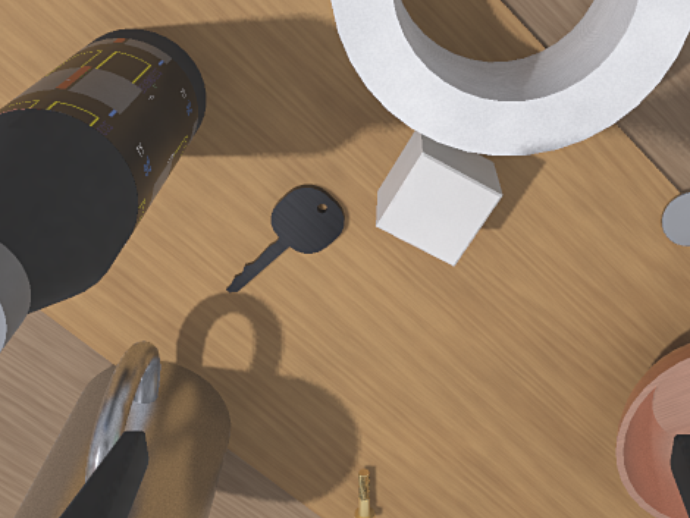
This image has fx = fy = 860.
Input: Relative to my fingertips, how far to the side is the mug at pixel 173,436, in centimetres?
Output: left 9.2
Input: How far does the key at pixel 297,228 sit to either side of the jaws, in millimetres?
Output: left 46
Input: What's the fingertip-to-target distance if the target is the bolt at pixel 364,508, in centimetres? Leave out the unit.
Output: 25.5
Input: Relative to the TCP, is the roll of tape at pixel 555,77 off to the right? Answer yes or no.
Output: Yes.
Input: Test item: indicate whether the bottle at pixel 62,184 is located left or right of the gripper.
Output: left
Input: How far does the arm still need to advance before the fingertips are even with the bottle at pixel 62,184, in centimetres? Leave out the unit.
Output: 6.4
